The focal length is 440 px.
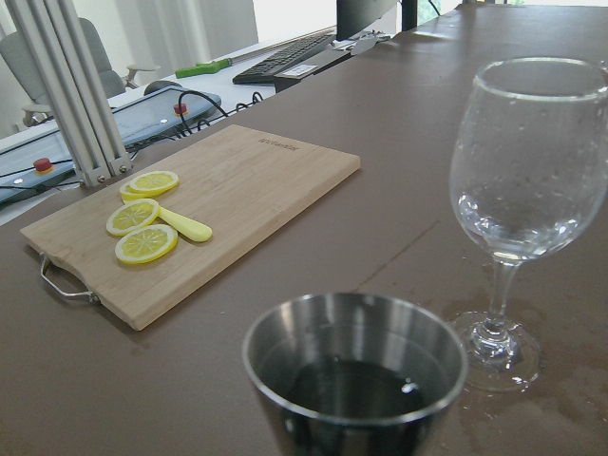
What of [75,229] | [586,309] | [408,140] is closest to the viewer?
[586,309]

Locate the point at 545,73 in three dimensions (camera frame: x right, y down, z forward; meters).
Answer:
(0.124, -0.081, 0.227)

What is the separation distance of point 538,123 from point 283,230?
1.004 ft

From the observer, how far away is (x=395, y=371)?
0.211m

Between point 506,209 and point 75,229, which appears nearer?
point 506,209

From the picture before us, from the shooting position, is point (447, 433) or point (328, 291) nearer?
point (447, 433)

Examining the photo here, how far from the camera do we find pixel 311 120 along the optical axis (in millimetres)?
705

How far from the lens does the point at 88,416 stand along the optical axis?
31.1 cm

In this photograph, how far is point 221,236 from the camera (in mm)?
441

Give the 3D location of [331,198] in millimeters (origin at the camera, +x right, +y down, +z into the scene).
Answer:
(31, -37, 508)

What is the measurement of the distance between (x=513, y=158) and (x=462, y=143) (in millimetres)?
31

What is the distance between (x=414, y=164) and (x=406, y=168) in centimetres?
1.5

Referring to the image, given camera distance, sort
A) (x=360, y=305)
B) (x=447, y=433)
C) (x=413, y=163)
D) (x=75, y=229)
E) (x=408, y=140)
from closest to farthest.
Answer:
(x=360, y=305)
(x=447, y=433)
(x=75, y=229)
(x=413, y=163)
(x=408, y=140)

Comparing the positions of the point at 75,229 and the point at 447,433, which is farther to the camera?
the point at 75,229

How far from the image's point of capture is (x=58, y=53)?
504mm

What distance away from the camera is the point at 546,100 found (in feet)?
0.613

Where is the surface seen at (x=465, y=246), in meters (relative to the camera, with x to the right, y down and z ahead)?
(0.150, 0.015, 0.414)

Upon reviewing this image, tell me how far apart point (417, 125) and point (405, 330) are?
490 millimetres

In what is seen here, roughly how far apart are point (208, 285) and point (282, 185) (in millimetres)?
159

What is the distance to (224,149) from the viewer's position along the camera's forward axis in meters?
0.611

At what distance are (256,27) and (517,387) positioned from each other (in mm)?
2370

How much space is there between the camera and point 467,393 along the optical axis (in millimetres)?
293

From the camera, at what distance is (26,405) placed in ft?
1.063
